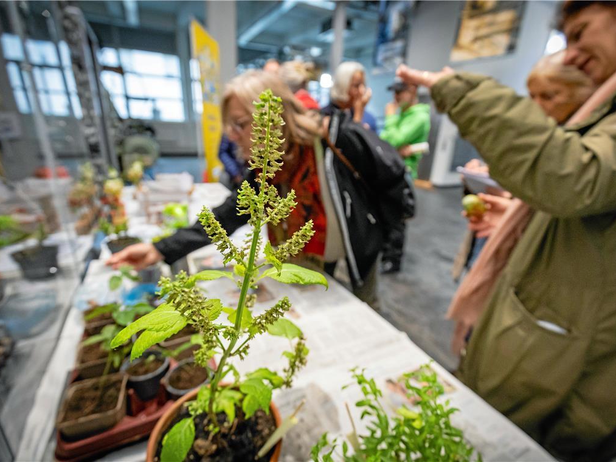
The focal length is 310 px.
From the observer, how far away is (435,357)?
1.80 m

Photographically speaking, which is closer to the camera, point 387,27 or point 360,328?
point 360,328

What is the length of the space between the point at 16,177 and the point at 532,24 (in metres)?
6.52

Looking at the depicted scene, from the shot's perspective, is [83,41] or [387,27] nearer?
[83,41]

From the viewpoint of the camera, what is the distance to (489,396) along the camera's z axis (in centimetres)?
93

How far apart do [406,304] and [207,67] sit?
9.64ft

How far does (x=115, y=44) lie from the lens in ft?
29.0

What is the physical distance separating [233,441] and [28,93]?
1.71 m

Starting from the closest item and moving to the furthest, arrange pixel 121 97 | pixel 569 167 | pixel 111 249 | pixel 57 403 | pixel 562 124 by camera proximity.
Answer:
pixel 569 167 < pixel 57 403 < pixel 562 124 < pixel 111 249 < pixel 121 97

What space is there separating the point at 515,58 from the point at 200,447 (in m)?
6.50

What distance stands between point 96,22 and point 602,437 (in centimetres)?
1168

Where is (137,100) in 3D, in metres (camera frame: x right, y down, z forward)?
(-5.19, -3.96, 9.32)

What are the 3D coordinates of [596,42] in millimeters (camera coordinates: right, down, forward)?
(707, -461, 768)

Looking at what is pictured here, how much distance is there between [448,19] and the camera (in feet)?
17.1

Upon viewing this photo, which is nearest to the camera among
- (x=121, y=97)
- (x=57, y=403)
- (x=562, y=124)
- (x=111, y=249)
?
(x=57, y=403)

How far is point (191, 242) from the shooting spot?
96cm

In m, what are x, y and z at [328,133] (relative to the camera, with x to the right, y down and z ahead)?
(0.07, -0.34, 1.08)

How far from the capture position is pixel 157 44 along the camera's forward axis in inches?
362

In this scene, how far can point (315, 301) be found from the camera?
1070 millimetres

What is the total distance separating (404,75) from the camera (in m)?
0.97

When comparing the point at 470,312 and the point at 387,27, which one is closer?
the point at 470,312

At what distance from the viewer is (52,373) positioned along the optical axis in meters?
0.84

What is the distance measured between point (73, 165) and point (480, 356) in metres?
2.51
